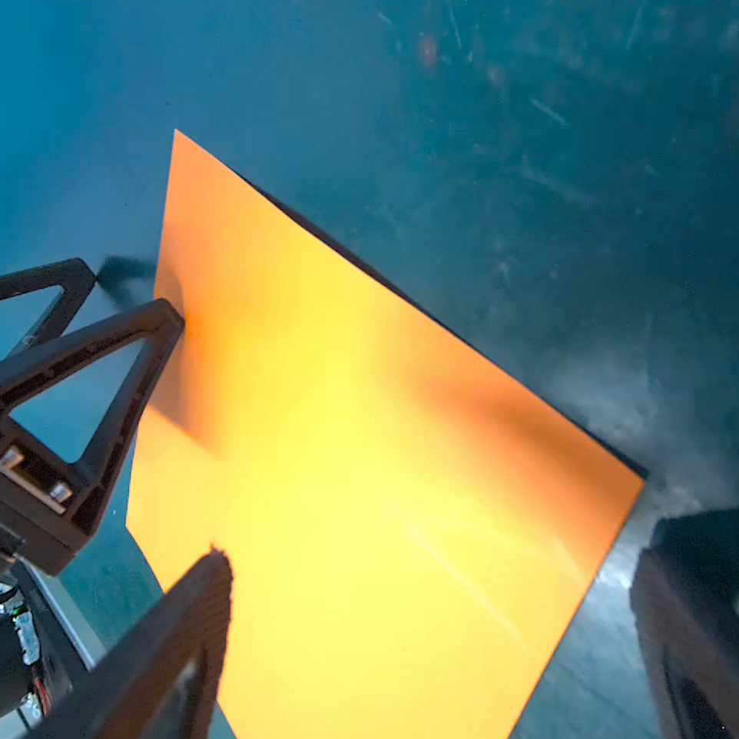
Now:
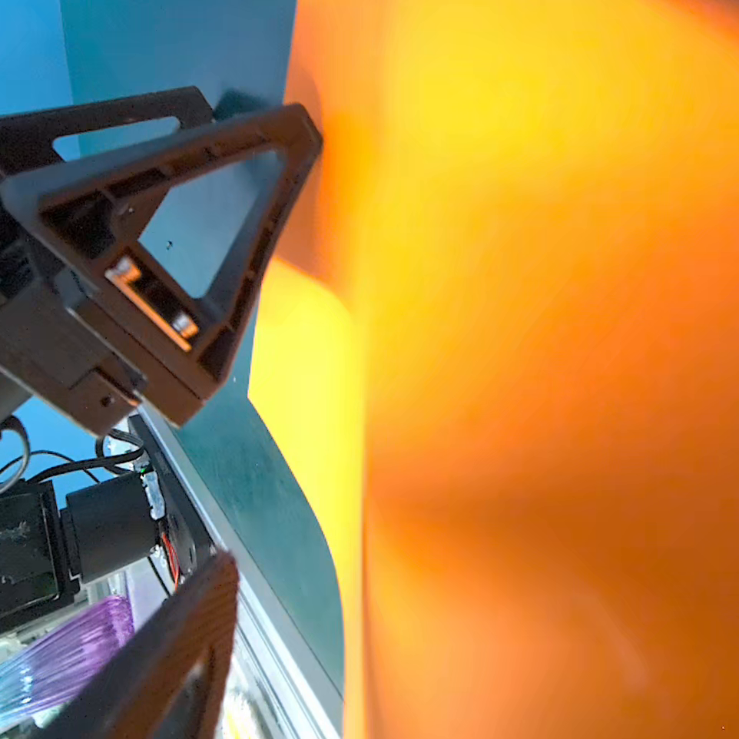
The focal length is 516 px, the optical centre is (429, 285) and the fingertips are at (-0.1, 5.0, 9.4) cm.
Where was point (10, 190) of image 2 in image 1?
out of view
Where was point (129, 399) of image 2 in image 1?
[8, 557]
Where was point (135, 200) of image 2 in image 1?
[22, 400]
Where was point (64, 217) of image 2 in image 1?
out of view
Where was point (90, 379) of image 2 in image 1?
out of view
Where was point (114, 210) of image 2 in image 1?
[4, 413]
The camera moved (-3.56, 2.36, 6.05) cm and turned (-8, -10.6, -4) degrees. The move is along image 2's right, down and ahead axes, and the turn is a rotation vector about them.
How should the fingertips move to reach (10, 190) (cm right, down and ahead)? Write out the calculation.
Match in image 1: out of view, so can't triangulate
Depth ~ 10.7 cm
Right of the camera ~ -8.7 cm
Down from the camera ~ -1.8 cm
Offset = (right, down, depth) - fingertips = (-8.7, -1.8, 10.7) - (-0.1, 5.0, 9.4) = (-8.6, -6.8, 1.3) cm
Between the fingers? no
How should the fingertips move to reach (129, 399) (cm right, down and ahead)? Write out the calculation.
Match in image 1: (8, 557)
Lens distortion: small, but non-square pixels can throw off triangulation
Depth ~ 13.9 cm
Right of the camera ~ -8.1 cm
Down from the camera ~ 2.9 cm
Offset = (right, down, depth) - fingertips = (-8.1, 2.9, 13.9) - (-0.1, 5.0, 9.4) = (-8.0, -2.1, 4.5) cm
Between the fingers? no
